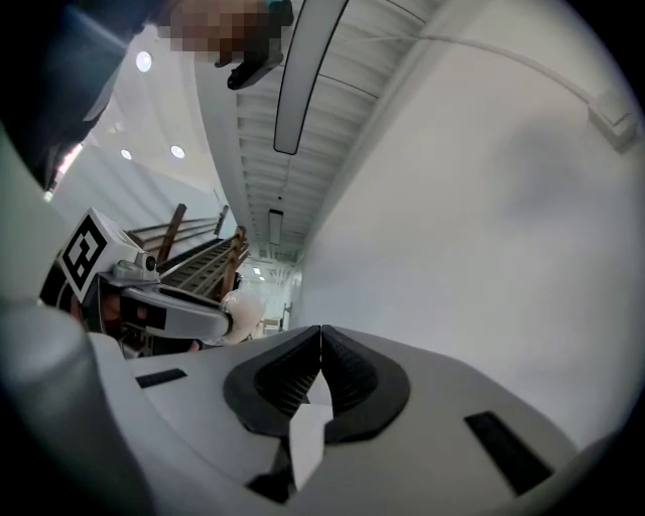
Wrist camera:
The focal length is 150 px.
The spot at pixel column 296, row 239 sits 346 centimetres from the camera.
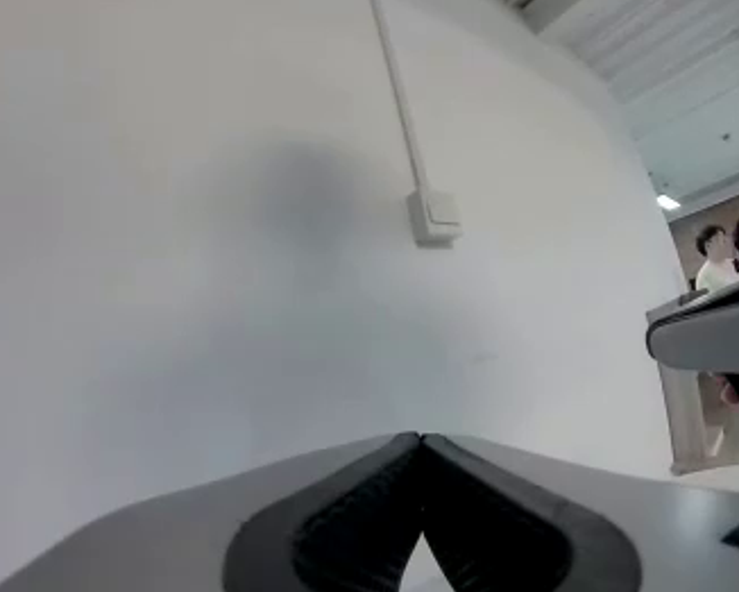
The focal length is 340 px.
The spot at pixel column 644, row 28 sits 125 centimetres from the camera.
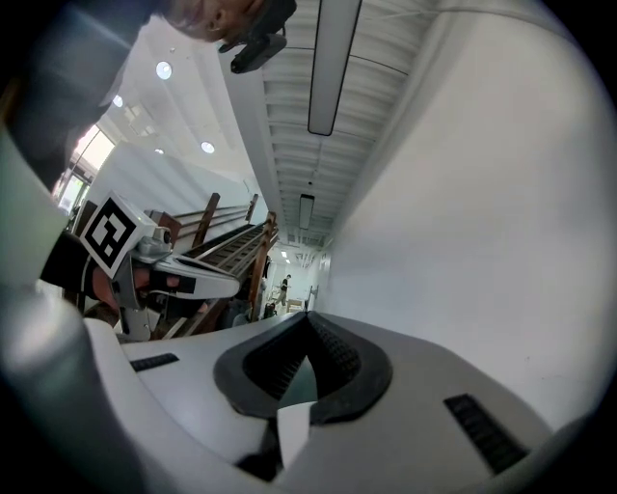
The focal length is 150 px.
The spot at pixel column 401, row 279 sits 68 centimetres from the camera.
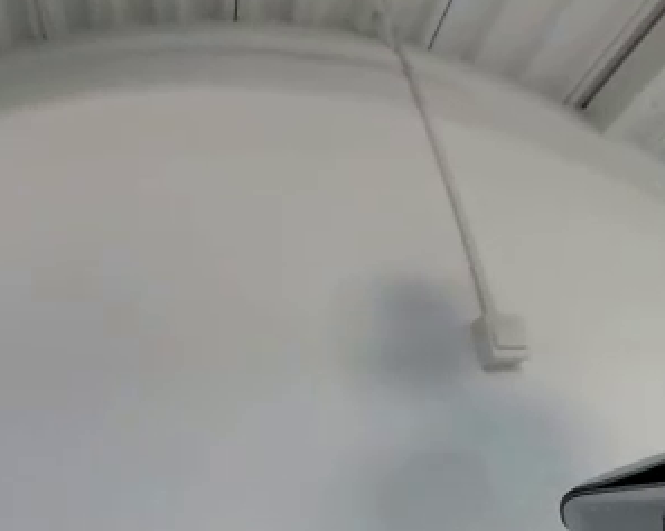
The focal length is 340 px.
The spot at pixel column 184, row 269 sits 55 centimetres from the camera.
